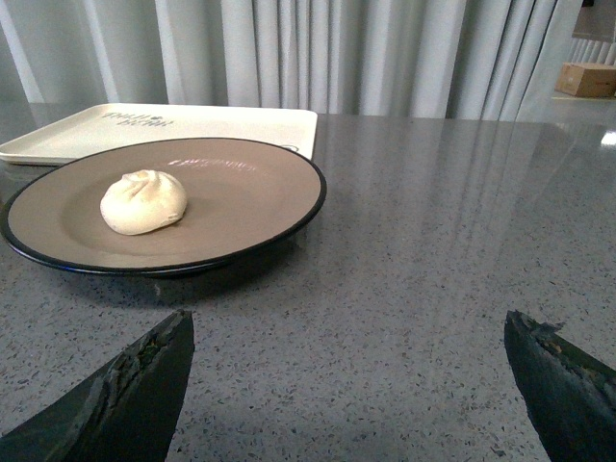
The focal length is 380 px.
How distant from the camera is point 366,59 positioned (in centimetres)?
66.8

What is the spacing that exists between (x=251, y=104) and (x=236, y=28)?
0.13 metres

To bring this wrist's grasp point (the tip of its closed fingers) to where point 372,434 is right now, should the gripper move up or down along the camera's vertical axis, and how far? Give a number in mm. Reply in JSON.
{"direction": "down", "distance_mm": 68}

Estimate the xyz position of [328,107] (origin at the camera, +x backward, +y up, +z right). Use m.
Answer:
(-0.706, 0.237, 0.038)

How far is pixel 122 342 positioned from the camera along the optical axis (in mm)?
218

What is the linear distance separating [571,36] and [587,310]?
58.9cm

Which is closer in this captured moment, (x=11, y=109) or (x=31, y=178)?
(x=31, y=178)

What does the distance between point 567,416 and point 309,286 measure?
7.66 inches

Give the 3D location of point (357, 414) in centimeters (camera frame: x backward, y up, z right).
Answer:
(-18.2, -8.5, 2.4)

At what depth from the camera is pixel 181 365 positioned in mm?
92

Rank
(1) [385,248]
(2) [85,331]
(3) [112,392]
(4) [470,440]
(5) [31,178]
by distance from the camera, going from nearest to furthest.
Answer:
1. (3) [112,392]
2. (4) [470,440]
3. (2) [85,331]
4. (1) [385,248]
5. (5) [31,178]

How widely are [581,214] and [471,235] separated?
0.14 meters

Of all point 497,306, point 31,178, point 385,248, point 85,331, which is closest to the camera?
point 85,331

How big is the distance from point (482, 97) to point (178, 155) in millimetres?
564

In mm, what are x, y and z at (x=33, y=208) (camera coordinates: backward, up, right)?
(-257, 19, -186)

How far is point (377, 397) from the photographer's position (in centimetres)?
19.0

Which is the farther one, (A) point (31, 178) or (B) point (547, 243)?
(A) point (31, 178)

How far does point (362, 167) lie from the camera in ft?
1.55

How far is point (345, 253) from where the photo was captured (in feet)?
0.99

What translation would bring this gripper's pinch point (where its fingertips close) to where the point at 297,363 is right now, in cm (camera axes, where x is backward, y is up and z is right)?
(-10.7, -4.7, -1.3)

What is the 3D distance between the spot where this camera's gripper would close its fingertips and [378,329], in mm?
139

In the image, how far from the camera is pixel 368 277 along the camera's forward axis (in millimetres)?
276

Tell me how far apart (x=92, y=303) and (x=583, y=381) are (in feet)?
0.85

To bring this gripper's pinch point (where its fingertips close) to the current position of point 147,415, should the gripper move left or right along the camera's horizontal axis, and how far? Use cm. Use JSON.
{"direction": "left", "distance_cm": 4.1}

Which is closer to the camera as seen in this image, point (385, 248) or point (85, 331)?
point (85, 331)

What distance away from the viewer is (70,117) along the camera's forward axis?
23.63 inches

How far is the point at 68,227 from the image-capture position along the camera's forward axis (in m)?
0.26
